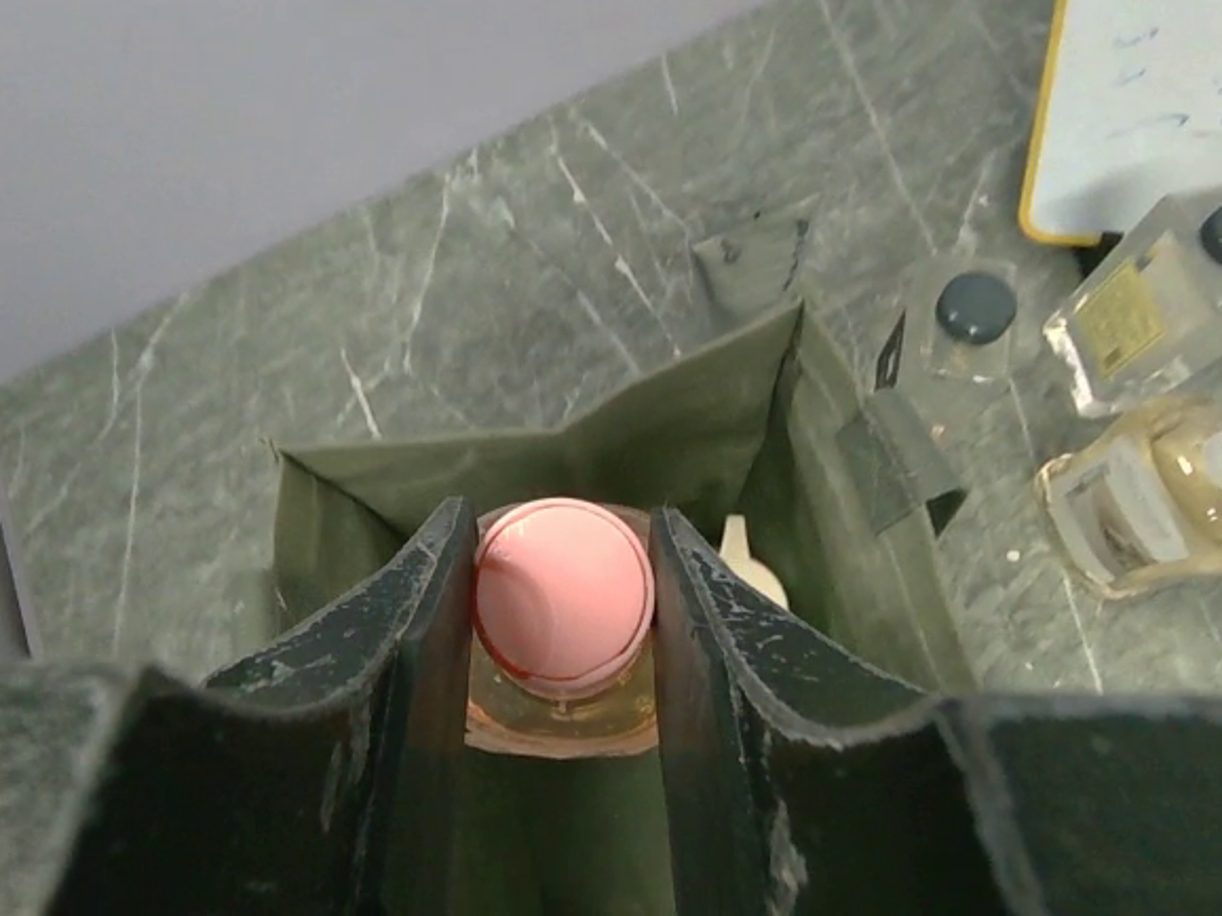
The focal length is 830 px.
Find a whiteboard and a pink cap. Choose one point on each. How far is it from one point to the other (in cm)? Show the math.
Whiteboard: pixel (1149, 70), depth ~ 53.6 cm
Pink cap: pixel (562, 568), depth ~ 12.8 cm
Gap in the image plane ~ 45.3 cm
Depth gap = 53.6 - 12.8 = 40.8 cm
Straight-line distance = sqrt(gap in the image plane**2 + depth gap**2) = sqrt(45.3**2 + 40.8**2) = 61.0 cm
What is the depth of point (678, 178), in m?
0.655
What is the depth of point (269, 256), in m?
0.677
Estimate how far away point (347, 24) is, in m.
0.541
